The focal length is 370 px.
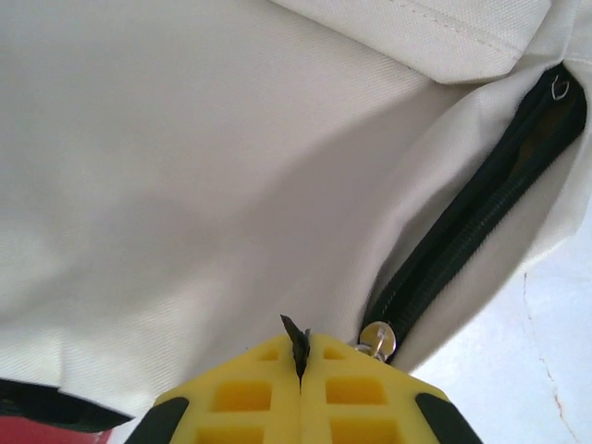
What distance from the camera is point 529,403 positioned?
0.619 feet

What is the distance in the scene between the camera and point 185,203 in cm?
16.0

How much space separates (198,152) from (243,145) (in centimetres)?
2.0

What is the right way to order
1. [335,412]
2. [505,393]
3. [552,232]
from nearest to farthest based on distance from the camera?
[335,412] → [552,232] → [505,393]

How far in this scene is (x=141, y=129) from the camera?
0.15m

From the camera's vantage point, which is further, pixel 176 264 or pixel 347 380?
pixel 176 264

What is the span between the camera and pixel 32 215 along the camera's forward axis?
0.505 feet

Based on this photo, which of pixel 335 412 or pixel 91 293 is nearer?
pixel 335 412

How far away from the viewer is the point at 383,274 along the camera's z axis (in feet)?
0.52

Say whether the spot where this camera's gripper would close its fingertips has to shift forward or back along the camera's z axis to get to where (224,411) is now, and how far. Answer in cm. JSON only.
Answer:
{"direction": "back", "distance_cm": 2.9}

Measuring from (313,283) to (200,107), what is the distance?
9.1 centimetres

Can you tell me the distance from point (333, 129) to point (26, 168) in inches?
5.20

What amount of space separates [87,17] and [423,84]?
0.477 ft

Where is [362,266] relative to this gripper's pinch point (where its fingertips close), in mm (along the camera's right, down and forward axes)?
(26, -16, 62)

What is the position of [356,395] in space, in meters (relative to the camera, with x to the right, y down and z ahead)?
(0.012, 0.035, 0.072)

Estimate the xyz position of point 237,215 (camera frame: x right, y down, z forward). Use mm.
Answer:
(-27, -2, 163)

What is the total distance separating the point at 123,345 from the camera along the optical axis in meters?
0.16

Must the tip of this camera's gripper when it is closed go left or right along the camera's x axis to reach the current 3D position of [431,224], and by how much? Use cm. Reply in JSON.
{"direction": "right", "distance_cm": 5.8}

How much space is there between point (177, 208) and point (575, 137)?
0.17m

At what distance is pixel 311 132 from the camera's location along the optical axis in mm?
161

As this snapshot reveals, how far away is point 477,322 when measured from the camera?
18.0 centimetres

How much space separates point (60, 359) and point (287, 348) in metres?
0.12

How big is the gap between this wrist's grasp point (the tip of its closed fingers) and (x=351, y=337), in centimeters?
5.9

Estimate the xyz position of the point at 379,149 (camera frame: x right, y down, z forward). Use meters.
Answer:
(0.038, -0.033, 0.164)

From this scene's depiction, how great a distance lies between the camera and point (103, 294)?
160 millimetres

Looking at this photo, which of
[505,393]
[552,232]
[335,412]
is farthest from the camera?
[505,393]
